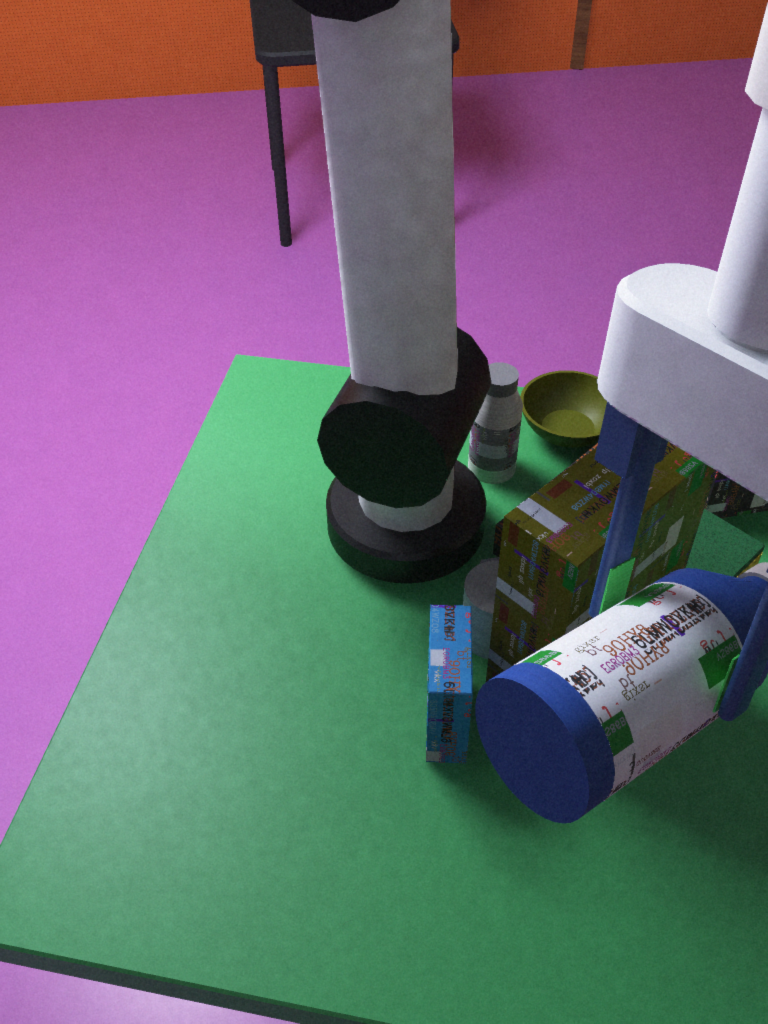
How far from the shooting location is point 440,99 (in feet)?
1.898

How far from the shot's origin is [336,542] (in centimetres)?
82.3

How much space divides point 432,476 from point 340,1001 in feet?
1.128

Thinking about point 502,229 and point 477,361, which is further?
point 502,229

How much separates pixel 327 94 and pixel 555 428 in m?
0.437

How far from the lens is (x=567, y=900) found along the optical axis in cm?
63.6

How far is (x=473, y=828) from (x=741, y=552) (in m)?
0.300

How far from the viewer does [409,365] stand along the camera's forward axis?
69.0 centimetres

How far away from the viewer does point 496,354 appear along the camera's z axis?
215.6cm

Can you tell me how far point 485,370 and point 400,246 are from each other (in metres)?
0.171

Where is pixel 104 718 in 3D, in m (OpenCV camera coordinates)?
(-0.201, 0.148, 0.730)

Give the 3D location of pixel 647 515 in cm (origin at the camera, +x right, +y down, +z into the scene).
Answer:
(15.8, 0.2, 60.8)

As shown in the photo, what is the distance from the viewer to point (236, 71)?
118.94 inches

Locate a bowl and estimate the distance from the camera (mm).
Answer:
[564,407], 956 mm

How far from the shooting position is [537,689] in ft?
1.338

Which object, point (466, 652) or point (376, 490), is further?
point (376, 490)

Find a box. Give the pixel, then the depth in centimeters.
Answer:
[449,683], 64.6 centimeters

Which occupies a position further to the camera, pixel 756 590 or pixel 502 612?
pixel 502 612

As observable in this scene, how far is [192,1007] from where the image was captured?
1.253m
